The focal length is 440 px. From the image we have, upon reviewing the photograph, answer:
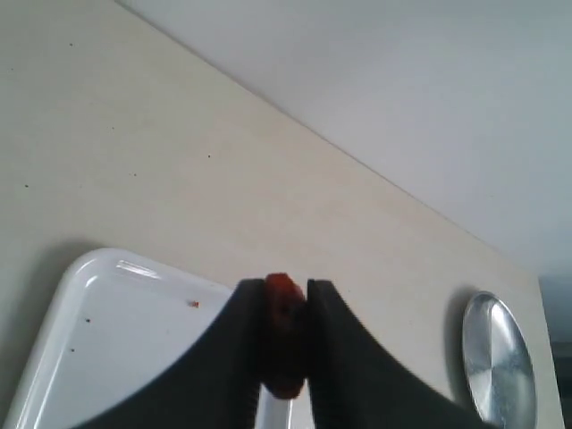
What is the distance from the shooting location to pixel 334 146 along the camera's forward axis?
52.1cm

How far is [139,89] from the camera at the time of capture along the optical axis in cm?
35.5

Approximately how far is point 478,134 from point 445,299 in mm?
229

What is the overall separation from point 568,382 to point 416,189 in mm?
2161

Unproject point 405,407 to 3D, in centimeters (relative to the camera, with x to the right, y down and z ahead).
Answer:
(1.7, 3.1, 6.4)

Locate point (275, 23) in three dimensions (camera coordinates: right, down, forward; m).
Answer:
(-0.007, -0.143, 0.371)

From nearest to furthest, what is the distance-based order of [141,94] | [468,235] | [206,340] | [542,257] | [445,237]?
1. [206,340]
2. [141,94]
3. [445,237]
4. [468,235]
5. [542,257]

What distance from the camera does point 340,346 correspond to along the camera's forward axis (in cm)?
8.3

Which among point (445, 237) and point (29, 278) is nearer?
point (29, 278)

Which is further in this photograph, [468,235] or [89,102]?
[468,235]

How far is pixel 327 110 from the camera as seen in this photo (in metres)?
0.466

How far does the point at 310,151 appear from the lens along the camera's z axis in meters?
0.484

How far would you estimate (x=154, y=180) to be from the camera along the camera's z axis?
0.338 m

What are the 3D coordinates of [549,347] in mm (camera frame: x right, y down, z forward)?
(461, 267, 774)

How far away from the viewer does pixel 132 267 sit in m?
0.301

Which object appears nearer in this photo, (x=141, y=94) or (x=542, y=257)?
(x=141, y=94)

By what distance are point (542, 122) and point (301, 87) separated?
0.820ft

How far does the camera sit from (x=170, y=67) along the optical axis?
1.255ft

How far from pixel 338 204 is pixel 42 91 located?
0.305 m

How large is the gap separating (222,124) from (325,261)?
170 mm

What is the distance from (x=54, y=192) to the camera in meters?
0.286

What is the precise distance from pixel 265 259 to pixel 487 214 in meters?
0.403

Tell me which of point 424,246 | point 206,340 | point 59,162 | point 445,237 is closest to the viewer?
point 206,340
